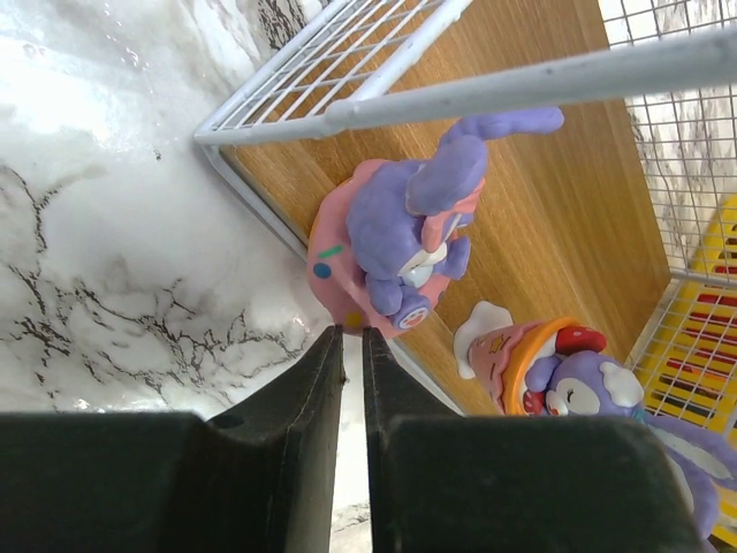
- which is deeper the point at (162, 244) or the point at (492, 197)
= point at (492, 197)
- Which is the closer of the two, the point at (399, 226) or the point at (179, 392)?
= point at (399, 226)
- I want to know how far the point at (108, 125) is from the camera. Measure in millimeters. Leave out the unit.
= 124
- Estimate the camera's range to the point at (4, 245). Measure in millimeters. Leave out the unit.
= 116
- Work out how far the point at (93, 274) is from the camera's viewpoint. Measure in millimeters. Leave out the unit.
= 130
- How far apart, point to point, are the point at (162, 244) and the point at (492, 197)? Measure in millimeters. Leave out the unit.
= 138
